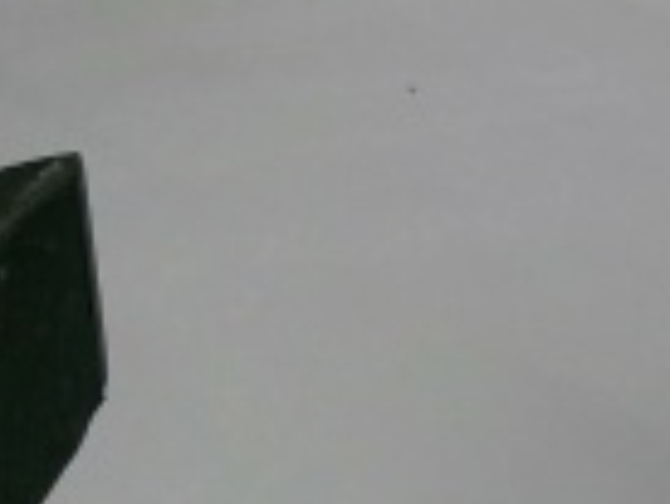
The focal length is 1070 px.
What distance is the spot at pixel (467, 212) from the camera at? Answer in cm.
27.5
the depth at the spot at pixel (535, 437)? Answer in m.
0.230
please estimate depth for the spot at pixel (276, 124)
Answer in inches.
12.4
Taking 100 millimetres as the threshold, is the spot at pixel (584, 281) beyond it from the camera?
Yes
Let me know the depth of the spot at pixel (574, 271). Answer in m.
0.255
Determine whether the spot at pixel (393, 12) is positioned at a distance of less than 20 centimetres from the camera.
No
